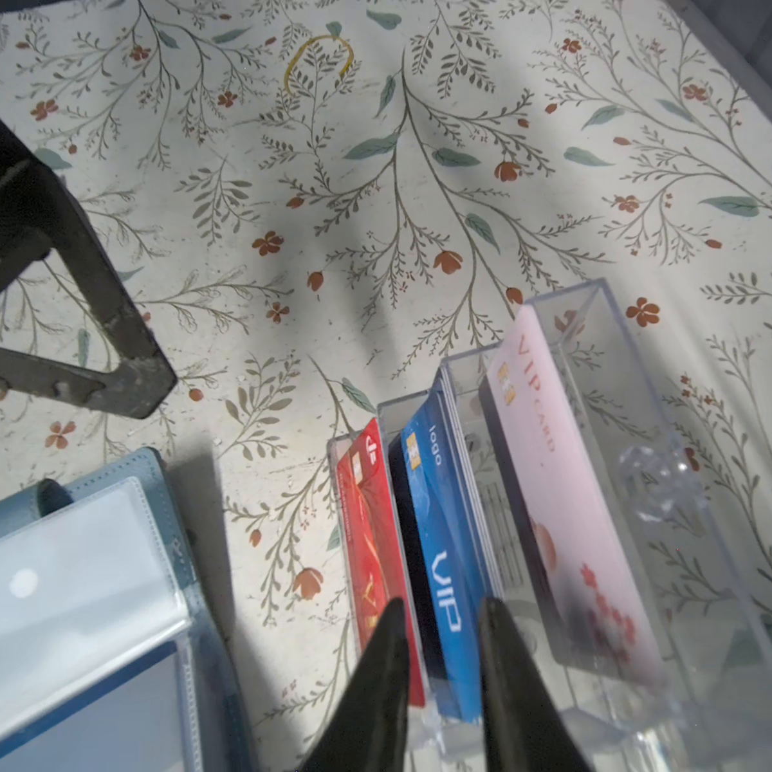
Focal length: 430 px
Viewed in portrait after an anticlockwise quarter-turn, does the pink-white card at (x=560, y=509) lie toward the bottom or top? top
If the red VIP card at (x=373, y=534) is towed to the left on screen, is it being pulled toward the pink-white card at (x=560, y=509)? no
